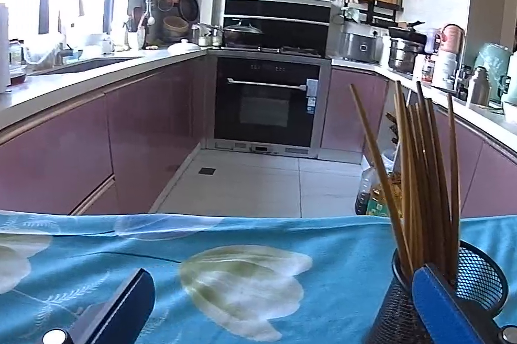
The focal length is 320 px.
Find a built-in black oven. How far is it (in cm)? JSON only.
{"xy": [266, 101], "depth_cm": 232.6}
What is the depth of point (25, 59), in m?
0.995
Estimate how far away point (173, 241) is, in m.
0.330
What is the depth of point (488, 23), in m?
1.393
